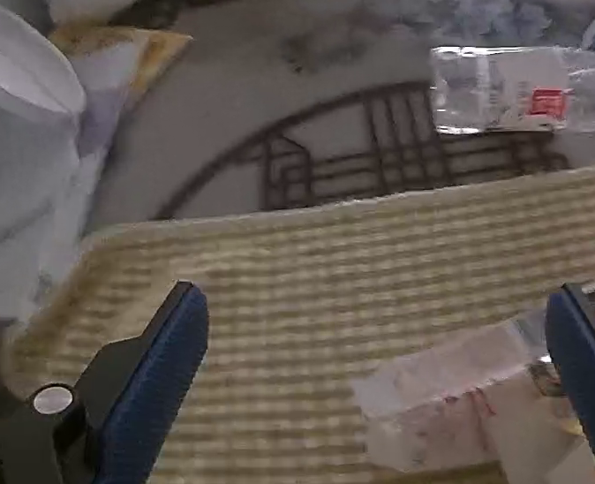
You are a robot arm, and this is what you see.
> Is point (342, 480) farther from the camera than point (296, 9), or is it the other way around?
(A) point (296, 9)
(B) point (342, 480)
(A) point (296, 9)
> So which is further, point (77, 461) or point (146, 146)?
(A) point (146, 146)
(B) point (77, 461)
(A) point (146, 146)
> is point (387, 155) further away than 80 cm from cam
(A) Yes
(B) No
(B) No
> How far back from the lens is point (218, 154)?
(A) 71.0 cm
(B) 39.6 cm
(B) 39.6 cm
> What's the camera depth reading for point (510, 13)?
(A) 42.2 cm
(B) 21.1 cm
(A) 42.2 cm
